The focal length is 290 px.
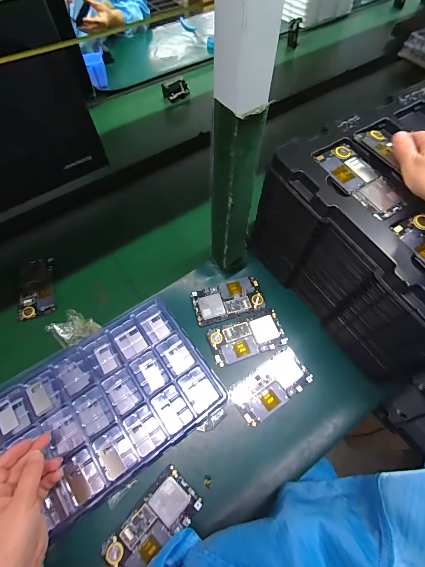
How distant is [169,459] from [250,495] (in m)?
0.119

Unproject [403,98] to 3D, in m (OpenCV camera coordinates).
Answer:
(0.300, -0.291, 0.459)

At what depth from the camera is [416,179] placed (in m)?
0.342

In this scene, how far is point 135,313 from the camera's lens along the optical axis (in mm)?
486

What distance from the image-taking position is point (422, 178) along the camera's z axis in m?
0.335

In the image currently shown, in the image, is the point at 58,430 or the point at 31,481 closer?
the point at 31,481

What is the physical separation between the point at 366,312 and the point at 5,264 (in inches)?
27.29

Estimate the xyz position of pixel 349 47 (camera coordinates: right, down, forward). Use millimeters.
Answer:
(517, -889, 1097)

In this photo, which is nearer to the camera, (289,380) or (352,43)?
(289,380)

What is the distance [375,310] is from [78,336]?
0.448 meters

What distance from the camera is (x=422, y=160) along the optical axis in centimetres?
33.9

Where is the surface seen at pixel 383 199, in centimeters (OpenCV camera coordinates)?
(21.8, -10.7, 37.1)

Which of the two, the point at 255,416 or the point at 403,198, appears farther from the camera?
the point at 255,416

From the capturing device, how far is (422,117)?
0.467m

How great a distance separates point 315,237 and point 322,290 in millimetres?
96

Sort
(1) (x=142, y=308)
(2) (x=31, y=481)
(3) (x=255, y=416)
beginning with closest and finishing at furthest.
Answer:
(2) (x=31, y=481) → (3) (x=255, y=416) → (1) (x=142, y=308)

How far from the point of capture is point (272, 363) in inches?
18.66

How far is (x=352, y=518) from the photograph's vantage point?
0.239m

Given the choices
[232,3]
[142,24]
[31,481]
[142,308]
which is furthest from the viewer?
[142,24]

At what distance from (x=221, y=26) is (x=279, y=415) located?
0.461 m

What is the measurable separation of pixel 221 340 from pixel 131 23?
122.2cm

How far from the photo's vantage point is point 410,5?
1148mm

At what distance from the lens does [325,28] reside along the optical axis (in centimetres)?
112.9
